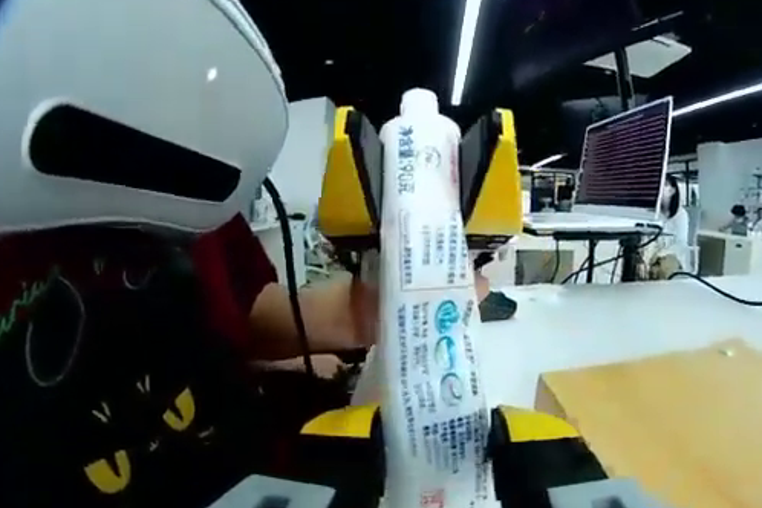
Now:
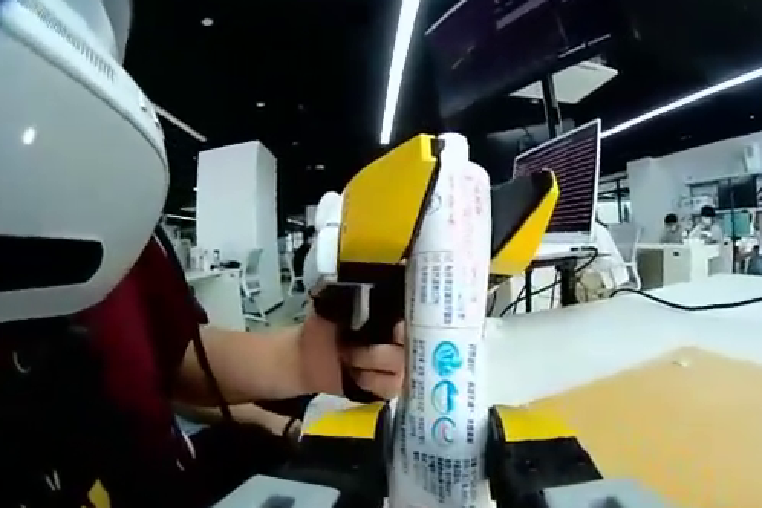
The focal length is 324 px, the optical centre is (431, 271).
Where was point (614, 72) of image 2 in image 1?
[687, 50]
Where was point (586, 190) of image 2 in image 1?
[655, 167]
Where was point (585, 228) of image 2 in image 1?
[651, 205]
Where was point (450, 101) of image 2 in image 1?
[523, 66]
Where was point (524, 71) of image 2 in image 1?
[596, 41]
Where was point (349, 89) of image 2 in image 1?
[420, 49]
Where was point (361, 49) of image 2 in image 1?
[431, 11]
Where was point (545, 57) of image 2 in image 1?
[618, 29]
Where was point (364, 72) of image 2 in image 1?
[435, 33]
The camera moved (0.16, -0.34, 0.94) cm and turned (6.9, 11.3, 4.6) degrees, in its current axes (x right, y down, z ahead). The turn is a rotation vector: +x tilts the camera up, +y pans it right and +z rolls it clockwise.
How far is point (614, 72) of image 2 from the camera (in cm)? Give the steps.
Same point in image 1: (687, 50)
Lens distortion: too large to triangulate
Depth ≈ 245.0 cm
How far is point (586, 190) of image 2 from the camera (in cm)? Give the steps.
Same point in image 1: (655, 167)
Lens distortion: too large to triangulate
Depth ≈ 54.9 cm
